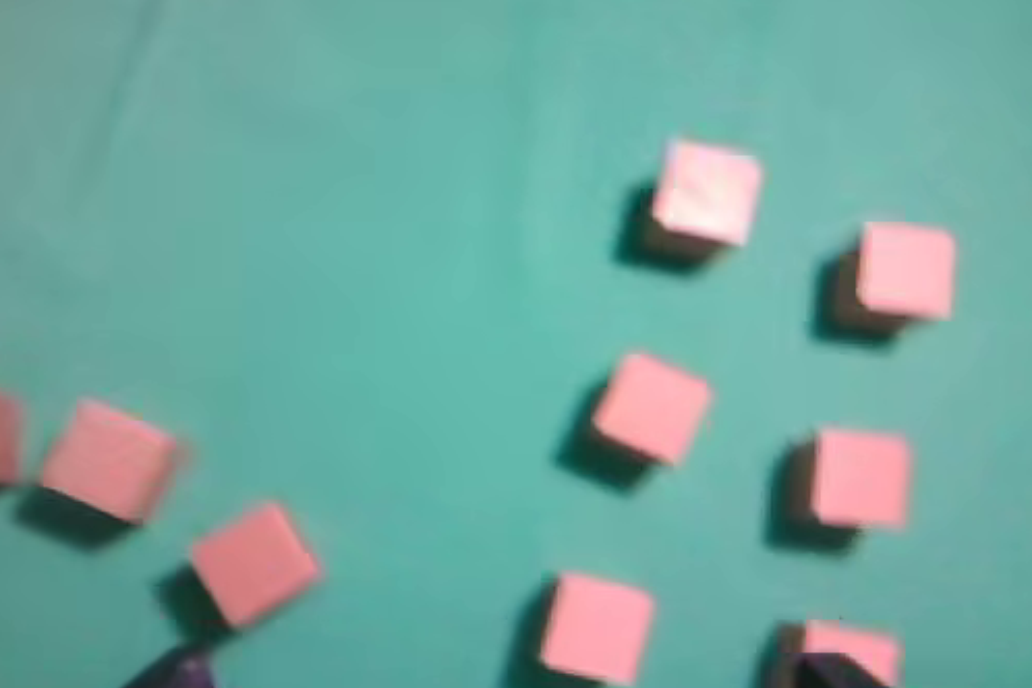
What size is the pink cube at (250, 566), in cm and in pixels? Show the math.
True size ≈ 3.2 cm
Opposite edges: (210, 591), (299, 537)
Size in pixels = √((299 − 210)² + (591 − 537)²) = 104 px
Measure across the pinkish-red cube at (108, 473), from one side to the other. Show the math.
True size ≈ 3.0 cm
Opposite edges: (93, 507), (133, 418)
Size in pixels = √((133 − 93)² + (507 − 418)²) = 98 px
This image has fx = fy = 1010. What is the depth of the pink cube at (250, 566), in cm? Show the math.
Depth = focal length × true size / size in pixels = 1010 × 3.2 / 104 = 31.1 cm
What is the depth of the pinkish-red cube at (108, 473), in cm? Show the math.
Depth = focal length × true size / size in pixels = 1010 × 3.0 / 98 = 30.9 cm
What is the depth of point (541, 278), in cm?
38.1
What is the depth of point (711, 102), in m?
0.404
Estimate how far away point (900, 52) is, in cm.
41.6
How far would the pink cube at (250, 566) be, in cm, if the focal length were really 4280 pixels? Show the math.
Depth = focal length × true size / size in pixels = 4280 × 3.2 / 104 = 131.7 cm
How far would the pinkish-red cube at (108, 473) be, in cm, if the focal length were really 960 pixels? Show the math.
Depth = focal length × true size / size in pixels = 960 × 3.0 / 98 = 29.4 cm
